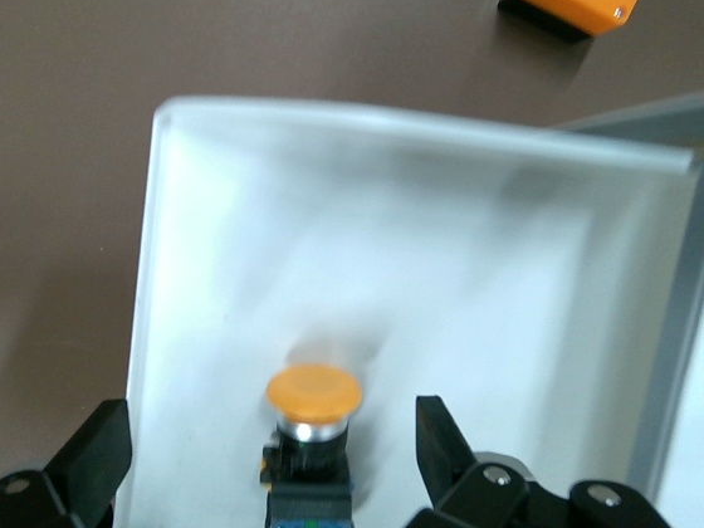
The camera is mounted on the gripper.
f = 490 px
Tell me the sideways offset of the round orange-yellow button cap at [314, 391] relative to the end effector. (in cm) Use signs: + is left.
-1.6

How far must the jaws travel forward to reach the level of the round orange-yellow button cap at [314, 391] in cm?
4.4

